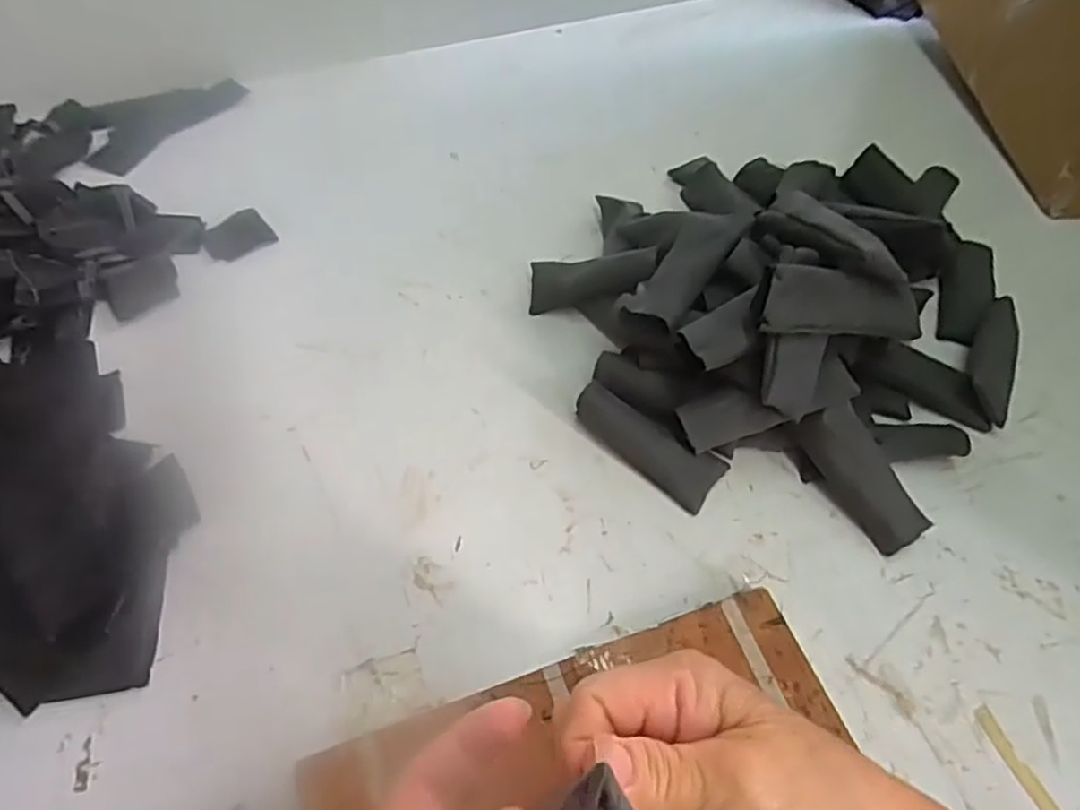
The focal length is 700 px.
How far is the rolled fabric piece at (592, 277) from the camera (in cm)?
52.9
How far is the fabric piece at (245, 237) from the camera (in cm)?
59.7
